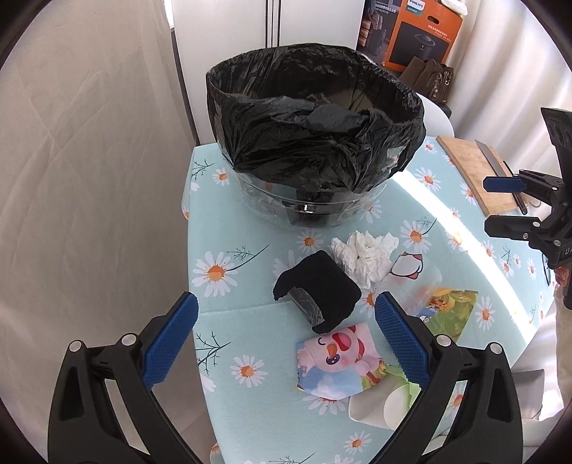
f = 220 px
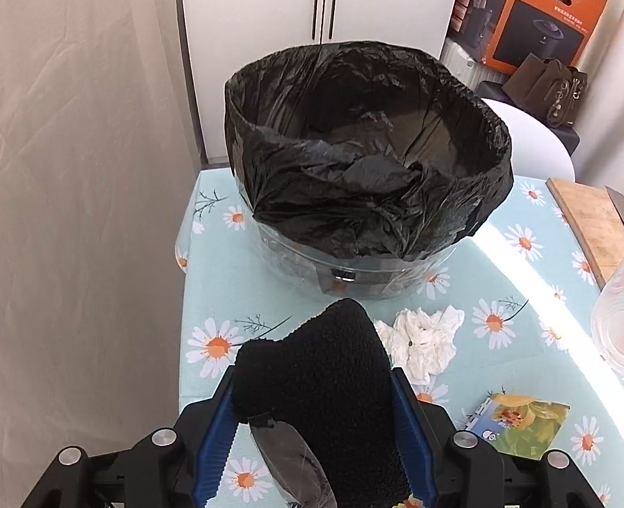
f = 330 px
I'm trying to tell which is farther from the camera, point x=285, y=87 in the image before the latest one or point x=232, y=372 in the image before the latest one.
Point x=285, y=87 in the image before the latest one.
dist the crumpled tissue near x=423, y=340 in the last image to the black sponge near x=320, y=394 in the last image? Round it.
22 centimeters.
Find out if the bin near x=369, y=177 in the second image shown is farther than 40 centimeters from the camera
Nope.
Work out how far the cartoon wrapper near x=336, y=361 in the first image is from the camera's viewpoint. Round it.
20 centimeters.
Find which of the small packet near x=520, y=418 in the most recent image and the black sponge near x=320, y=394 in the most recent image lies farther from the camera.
The small packet.
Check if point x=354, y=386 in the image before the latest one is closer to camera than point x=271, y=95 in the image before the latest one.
Yep.
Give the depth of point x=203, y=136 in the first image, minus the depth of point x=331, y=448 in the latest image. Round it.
122 centimeters.
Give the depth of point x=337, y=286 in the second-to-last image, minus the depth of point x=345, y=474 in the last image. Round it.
13 centimeters.
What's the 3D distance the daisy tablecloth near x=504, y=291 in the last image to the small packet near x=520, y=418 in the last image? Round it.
17 centimeters.
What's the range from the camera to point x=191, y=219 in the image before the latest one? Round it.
31 centimeters.
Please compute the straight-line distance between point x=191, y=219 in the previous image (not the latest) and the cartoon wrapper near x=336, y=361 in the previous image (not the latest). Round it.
27 centimeters.
